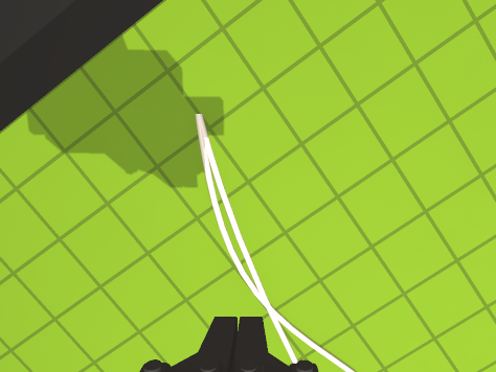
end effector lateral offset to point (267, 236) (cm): right by 1
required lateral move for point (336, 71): right
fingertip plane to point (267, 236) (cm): 12
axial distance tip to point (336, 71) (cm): 12
